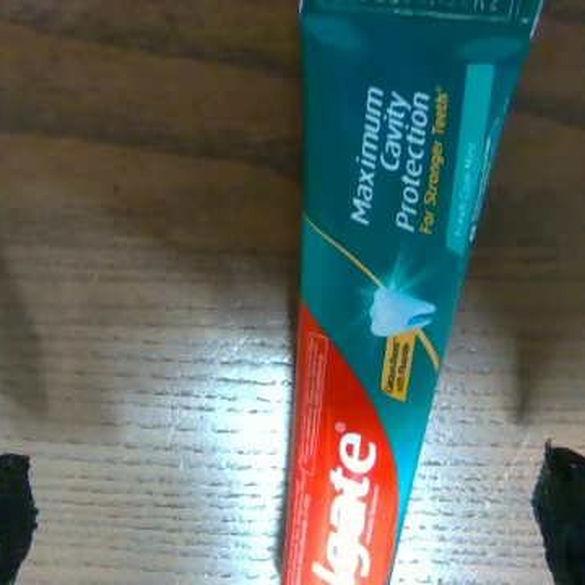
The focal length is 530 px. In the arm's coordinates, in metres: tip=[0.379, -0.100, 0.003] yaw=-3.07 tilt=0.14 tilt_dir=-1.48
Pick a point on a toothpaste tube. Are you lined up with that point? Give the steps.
Toothpaste tube: at (411, 62)
Spot straight below the gripper: (269, 438)
Offset right in the picture ≈ 0.019 m
Offset up in the picture ≈ 0.070 m
Picture right, in the arm's axes = (cos(yaw), sin(yaw)) = (cos(-3.07), sin(-3.07)) = (-0.997, -0.072)
Picture up, in the arm's axes = (-sin(yaw), cos(yaw)) = (0.072, -0.997)
Move = offset right × picture right + offset up × picture up = 0.019 × (-0.997, -0.072) + 0.070 × (0.072, -0.997) = (-0.014, -0.071) m
Goal = tip + move = (0.379, -0.100) + (-0.014, -0.071) = (0.365, -0.171) m
Distance to move = √((-0.014)² + (-0.071)²) = 0.072 m
Lined up (within 0.02 m)? 0.072 ≥ 0.02, so no
